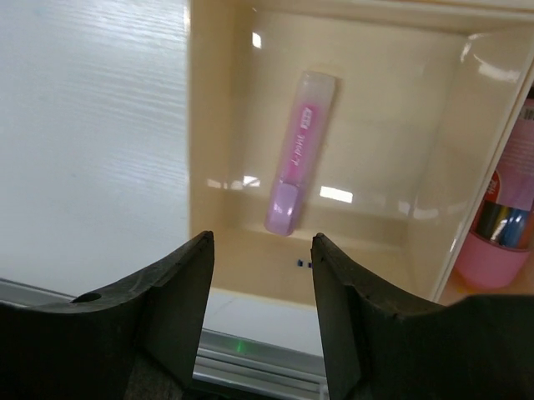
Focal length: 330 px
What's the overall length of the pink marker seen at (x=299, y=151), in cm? 11.7 cm.
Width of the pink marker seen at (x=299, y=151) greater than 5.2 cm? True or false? False.
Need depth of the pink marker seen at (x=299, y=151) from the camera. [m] 0.230 m.
